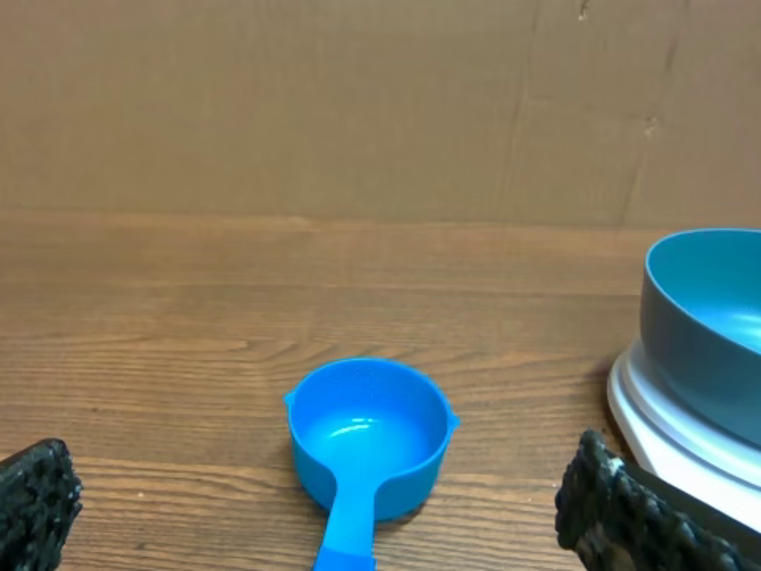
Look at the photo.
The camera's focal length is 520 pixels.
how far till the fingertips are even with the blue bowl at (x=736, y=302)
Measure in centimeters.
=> The blue bowl at (x=736, y=302) is 23.8 cm ahead.
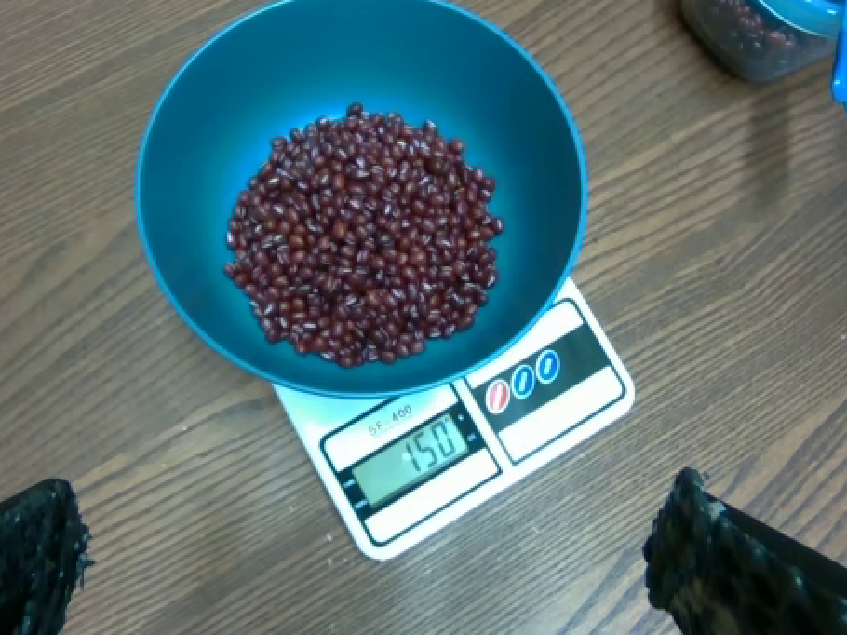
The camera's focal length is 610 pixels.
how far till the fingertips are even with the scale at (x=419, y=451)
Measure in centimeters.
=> The scale at (x=419, y=451) is 15.0 cm ahead.
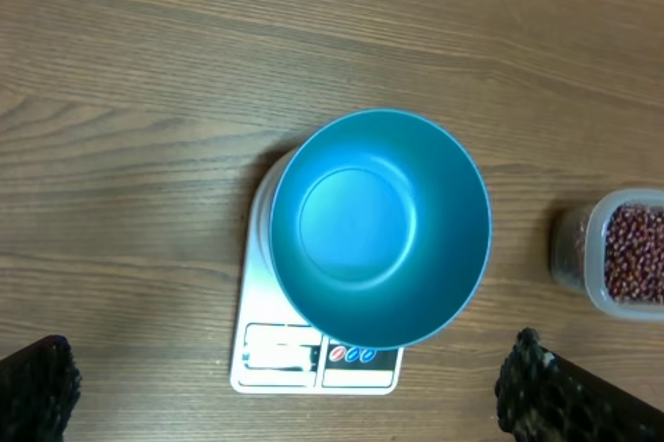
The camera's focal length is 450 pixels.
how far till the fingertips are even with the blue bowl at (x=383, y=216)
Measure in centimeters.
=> The blue bowl at (x=383, y=216) is 27.0 cm ahead.
